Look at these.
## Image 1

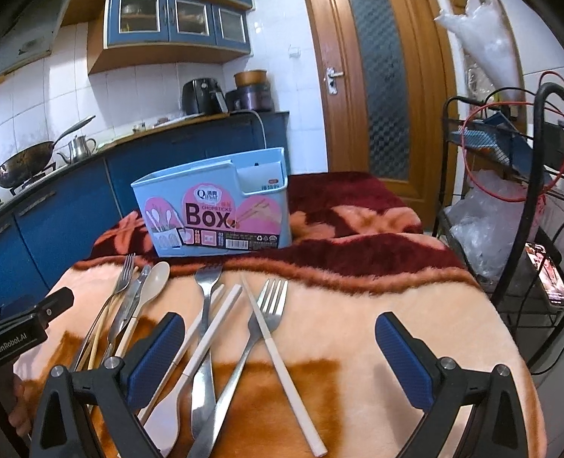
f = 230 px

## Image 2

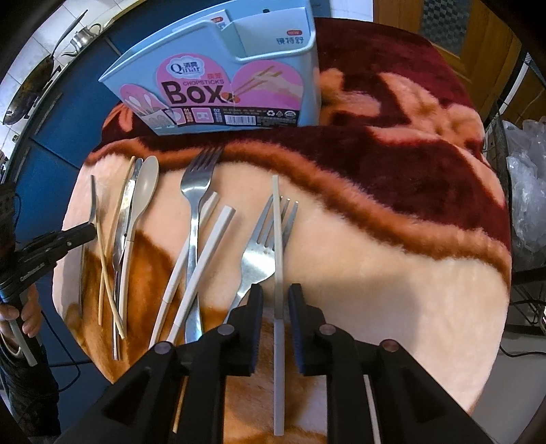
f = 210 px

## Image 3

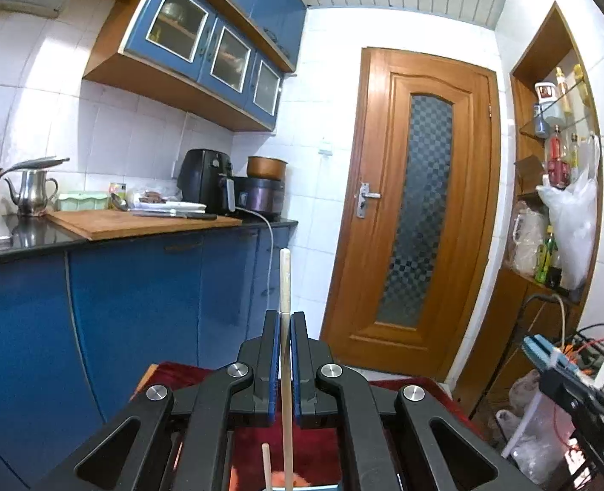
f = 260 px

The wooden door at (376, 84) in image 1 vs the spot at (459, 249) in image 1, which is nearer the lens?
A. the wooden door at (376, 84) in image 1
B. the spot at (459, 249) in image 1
B. the spot at (459, 249) in image 1
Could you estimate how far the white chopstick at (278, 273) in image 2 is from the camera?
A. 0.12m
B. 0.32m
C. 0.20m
A. 0.12m
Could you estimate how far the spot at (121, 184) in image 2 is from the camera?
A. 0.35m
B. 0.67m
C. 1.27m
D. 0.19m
D. 0.19m
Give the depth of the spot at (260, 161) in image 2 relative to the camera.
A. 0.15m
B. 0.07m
A. 0.15m
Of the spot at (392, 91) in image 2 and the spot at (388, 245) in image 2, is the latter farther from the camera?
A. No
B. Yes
A. No
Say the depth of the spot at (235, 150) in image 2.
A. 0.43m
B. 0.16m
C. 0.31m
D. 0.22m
B. 0.16m
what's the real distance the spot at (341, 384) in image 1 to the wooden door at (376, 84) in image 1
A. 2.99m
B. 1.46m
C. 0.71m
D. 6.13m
B. 1.46m
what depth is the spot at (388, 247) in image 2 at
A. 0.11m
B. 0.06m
A. 0.11m
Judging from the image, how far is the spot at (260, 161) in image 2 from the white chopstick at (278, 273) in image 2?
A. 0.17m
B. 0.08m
B. 0.08m
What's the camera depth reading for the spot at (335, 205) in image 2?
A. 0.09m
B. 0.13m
B. 0.13m
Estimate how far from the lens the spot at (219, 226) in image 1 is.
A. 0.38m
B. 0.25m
B. 0.25m
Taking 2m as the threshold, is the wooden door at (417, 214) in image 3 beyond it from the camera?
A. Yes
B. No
B. No
